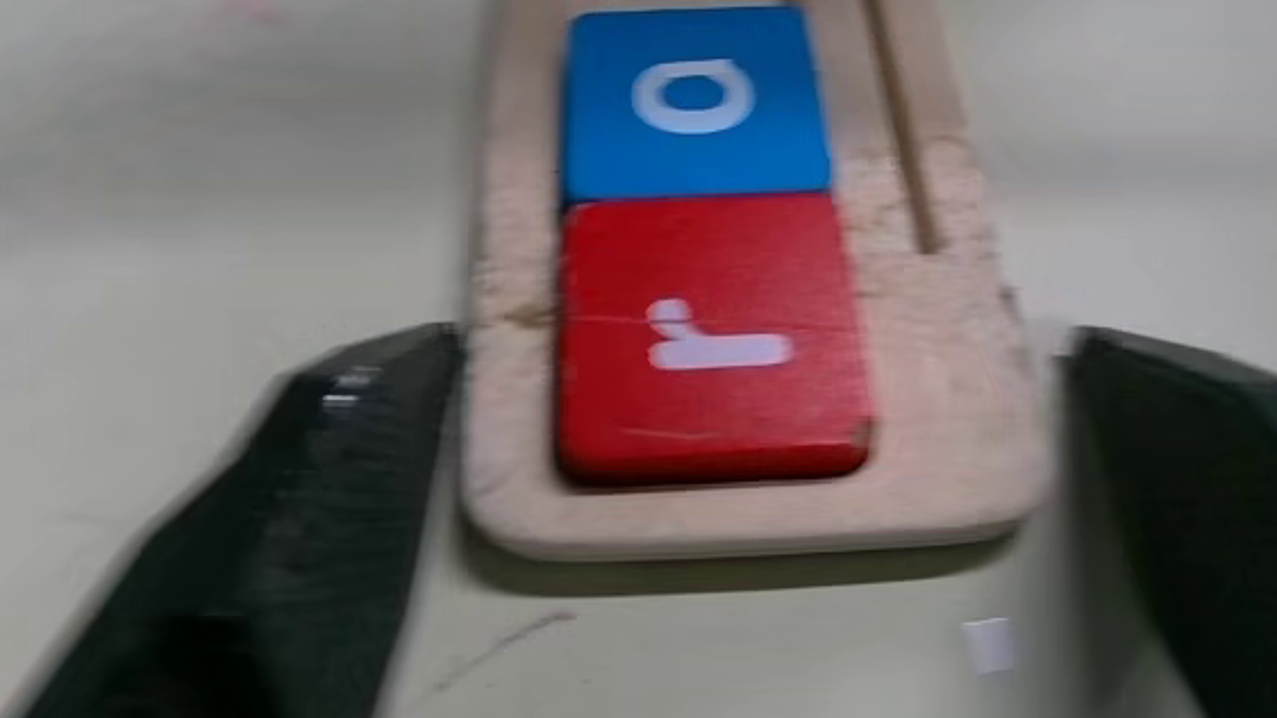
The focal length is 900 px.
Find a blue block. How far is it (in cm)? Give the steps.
Pixel: (689, 101)
Endpoints: (565, 107), (820, 96)
Apparent size = √((820 - 565)² + (107 - 96)²) = 255 px
True size ≈ 2.9 cm
Depth = focal length · true size / apparent size = 900 · 2.9 / 255 = 10.2 cm
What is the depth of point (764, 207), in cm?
9.6
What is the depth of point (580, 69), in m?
0.11
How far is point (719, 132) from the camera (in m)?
0.10
